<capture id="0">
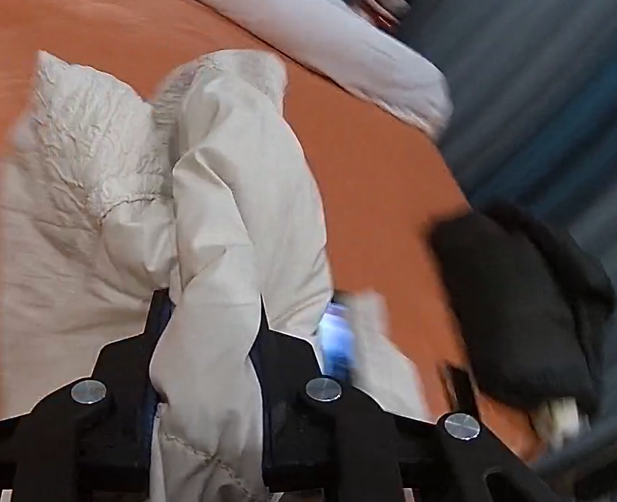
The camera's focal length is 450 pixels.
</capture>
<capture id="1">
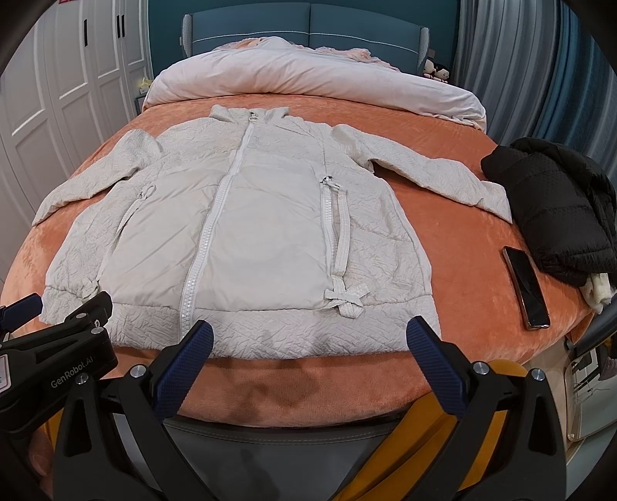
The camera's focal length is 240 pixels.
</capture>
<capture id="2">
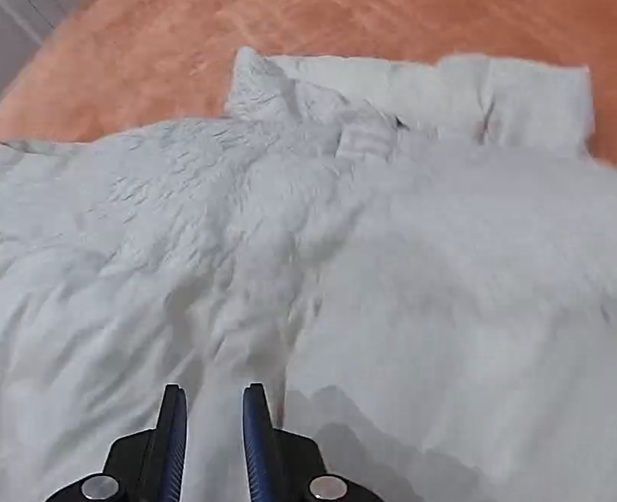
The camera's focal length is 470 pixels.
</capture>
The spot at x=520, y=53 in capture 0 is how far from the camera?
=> 1.74 m
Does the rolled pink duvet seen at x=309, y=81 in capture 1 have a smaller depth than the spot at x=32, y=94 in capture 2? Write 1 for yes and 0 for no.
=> 0
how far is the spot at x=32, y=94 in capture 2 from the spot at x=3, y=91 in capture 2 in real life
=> 0.76 m
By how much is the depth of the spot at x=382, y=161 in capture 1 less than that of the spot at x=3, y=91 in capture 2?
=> 0.71 m
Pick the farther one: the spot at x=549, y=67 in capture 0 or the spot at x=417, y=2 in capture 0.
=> The spot at x=417, y=2 in capture 0
